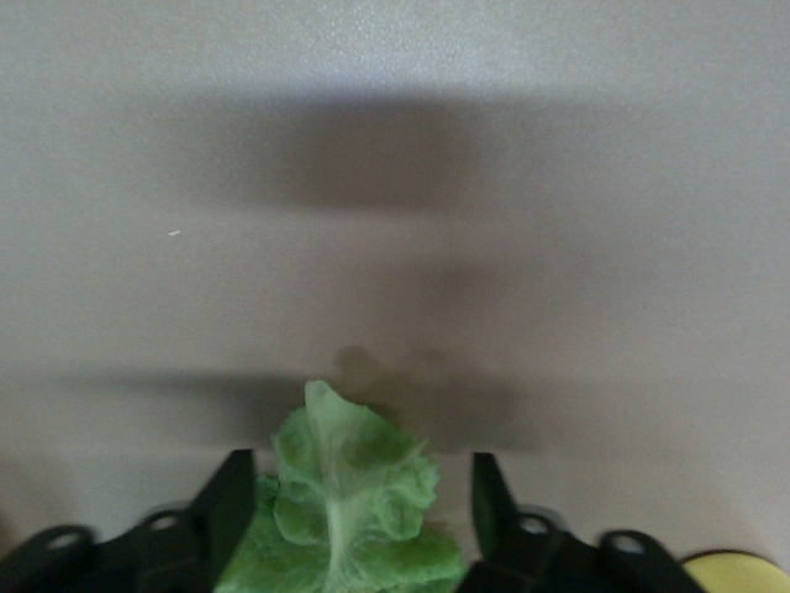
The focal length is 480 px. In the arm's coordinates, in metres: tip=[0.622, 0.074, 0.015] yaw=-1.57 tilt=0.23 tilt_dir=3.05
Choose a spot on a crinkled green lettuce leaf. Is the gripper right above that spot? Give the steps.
Crinkled green lettuce leaf: pixel (351, 514)
Where the gripper would land: (366, 472)
Offset right in the picture ≈ -0.006 m
Offset up in the picture ≈ -0.017 m
Picture right, in the arm's axes = (cos(yaw), sin(yaw)) = (cos(-1.57), sin(-1.57)) = (0.001, -1.000)
Picture up, in the arm's axes = (-sin(yaw), cos(yaw)) = (1.000, 0.001)
Move = offset right · picture right + offset up · picture up = -0.006 · (0.001, -1.000) + (-0.017) · (1.000, 0.001) = (-0.017, 0.006) m
Goal = tip + move = (0.622, 0.074) + (-0.017, 0.006) = (0.605, 0.080) m
Length of the move = √((-0.017)² + 0.006²) = 0.018 m
Lined up (within 0.02 m)? 0.018 < 0.02, so yes
